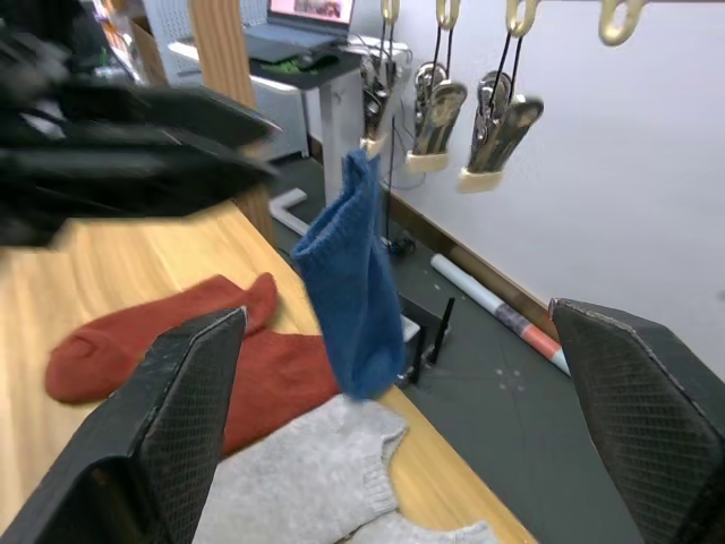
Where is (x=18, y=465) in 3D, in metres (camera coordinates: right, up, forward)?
(-0.225, -0.129, 0.286)

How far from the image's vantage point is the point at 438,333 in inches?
42.30

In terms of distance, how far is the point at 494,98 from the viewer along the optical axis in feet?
0.608

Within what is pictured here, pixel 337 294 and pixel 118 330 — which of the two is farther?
pixel 118 330

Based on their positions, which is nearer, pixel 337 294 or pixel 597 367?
pixel 597 367

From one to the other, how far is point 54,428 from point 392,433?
23.5 centimetres

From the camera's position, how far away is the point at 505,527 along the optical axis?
10.46 inches

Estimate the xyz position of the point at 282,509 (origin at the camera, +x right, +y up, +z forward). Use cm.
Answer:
(-5.0, -14.7, 26.8)

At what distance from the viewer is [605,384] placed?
8.4cm

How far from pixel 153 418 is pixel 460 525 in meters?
0.260

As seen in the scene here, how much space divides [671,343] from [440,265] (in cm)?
137.0

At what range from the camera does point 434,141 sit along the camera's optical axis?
0.222m

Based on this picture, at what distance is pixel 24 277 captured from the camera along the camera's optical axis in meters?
0.410

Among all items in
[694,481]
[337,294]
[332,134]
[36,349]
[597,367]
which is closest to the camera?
[694,481]

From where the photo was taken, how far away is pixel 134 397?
66 millimetres

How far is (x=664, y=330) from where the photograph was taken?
0.253 feet

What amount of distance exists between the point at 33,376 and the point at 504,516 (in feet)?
1.143

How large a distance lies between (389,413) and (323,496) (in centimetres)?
7.2

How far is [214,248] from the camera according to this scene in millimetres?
449

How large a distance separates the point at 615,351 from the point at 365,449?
0.802 ft

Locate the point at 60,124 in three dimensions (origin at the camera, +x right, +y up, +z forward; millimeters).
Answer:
(-94, 44, 135)

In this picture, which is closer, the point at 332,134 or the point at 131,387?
the point at 131,387

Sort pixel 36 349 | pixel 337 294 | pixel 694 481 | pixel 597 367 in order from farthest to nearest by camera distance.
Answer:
pixel 36 349 > pixel 337 294 > pixel 597 367 > pixel 694 481
